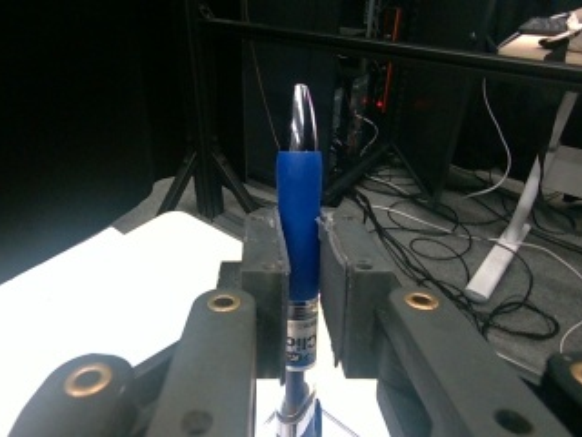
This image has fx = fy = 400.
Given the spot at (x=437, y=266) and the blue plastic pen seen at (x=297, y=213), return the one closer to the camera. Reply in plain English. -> Pretty sure it's the blue plastic pen seen at (x=297, y=213).
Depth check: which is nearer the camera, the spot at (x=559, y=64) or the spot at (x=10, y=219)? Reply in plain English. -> Closer: the spot at (x=559, y=64)
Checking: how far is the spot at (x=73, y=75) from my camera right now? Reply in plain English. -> Depth: 1.06 meters.
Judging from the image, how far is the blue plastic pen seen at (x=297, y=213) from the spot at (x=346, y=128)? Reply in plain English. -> They're about 1.62 meters apart.
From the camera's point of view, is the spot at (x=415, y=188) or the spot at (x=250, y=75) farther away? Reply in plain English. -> My answer is the spot at (x=415, y=188).
